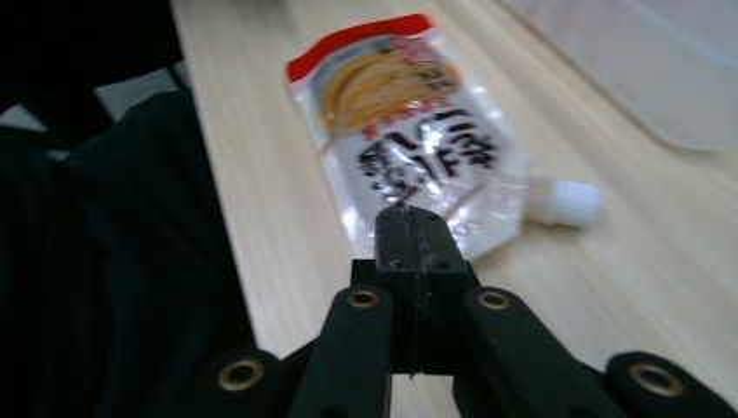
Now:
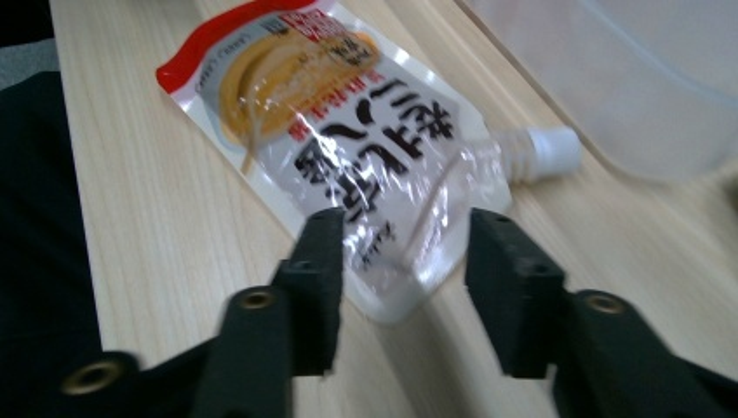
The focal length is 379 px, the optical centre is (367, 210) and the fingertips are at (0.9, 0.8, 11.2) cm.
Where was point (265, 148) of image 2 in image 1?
[341, 140]
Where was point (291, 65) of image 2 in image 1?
[382, 79]
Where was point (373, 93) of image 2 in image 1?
[438, 116]
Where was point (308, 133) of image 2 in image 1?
[376, 135]
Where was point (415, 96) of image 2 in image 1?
[471, 127]
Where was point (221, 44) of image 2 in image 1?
[338, 52]
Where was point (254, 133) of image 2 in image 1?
[338, 126]
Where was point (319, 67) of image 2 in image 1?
[402, 85]
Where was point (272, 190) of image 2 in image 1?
[336, 173]
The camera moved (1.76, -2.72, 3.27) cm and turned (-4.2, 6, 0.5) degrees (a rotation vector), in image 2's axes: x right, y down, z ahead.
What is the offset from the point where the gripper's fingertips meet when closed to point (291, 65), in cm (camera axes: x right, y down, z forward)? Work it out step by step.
In image 1: (382, 79)
Lens distortion: small
Without the rotation = (382, 79) rotated by (4.2, -6, -0.5) degrees = (341, 47)
Parallax in x = 341 - 291 = 50 px
Pixels from centre = 341 - 367 = -26 px
Depth = (focal length · move right - pixels from centre · move ahead) / parallax = (379 · 1.76 - (-26) · 3.27) / 50 = (667.04 - (-85.02)) / 50 = 752.06 / 50 = 15.0 cm
Right of the camera = (x - centre x) · depth / focal length = (291 - 367) · 15.0 / 379 = -3.0 cm
Down from the camera = (y - centre y) · depth / focal length = (65 - 210) · 15.0 / 379 = -5.7 cm
From the fingertips = (right, down, depth) - fingertips = (-3.0, -5.7, 15.0) - (0.9, 0.8, 11.2) = (-3.9, -6.5, 3.8) cm
Between the fingers? no
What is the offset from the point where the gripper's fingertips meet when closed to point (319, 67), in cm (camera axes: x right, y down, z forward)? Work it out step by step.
In image 1: (402, 85)
Lens distortion: small
Without the rotation = (402, 85) rotated by (4.2, -6, -0.5) degrees = (361, 54)
Parallax in x = 361 - 319 = 42 px
Pixels from centre = 361 - 367 = -6 px
Depth = (focal length · move right - pixels from centre · move ahead) / parallax = (379 · 1.76 - (-6) · 3.27) / 42 = (667.04 - (-19.62)) / 42 = 686.66 / 42 = 16.3 cm
Right of the camera = (x - centre x) · depth / focal length = (319 - 367) · 16.3 / 379 = -2.1 cm
Down from the camera = (y - centre y) · depth / focal length = (67 - 210) · 16.3 / 379 = -6.2 cm
From the fingertips = (right, down, depth) - fingertips = (-2.1, -6.2, 16.3) - (0.9, 0.8, 11.2) = (-3.0, -7.0, 5.1) cm
Between the fingers? no
